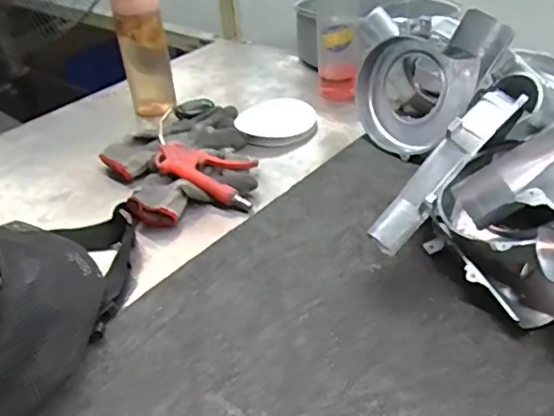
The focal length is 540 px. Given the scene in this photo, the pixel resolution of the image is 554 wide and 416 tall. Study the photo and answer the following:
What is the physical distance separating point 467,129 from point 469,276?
13.1 centimetres

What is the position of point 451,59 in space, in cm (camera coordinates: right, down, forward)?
(20.4, -17.4, 64.5)

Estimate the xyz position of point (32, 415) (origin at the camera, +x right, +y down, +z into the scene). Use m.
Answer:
(-0.193, 0.164, 0.419)

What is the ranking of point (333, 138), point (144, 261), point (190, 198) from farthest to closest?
1. point (333, 138)
2. point (190, 198)
3. point (144, 261)

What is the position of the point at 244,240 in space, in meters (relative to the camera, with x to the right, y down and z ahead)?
(-0.036, 0.036, 0.597)

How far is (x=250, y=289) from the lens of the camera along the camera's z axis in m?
0.540

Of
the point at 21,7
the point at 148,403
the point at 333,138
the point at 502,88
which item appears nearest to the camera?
the point at 148,403

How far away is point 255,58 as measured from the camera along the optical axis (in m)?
1.037

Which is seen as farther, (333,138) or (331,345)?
(333,138)

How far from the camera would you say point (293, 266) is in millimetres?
565

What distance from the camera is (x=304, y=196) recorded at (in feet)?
2.130

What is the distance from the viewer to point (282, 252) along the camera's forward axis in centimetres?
58.4

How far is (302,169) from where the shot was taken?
0.704 meters

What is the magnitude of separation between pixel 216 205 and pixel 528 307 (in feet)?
1.142

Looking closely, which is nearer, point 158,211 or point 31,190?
point 158,211

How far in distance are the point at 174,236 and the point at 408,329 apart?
11.14 inches

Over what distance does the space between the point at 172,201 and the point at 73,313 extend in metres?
0.202

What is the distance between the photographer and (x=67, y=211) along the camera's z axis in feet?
2.201

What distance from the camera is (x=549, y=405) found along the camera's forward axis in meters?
0.415

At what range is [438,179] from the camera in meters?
0.480

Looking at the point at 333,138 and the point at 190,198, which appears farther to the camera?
the point at 333,138

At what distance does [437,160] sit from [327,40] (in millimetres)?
385

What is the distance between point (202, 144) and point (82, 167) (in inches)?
6.70
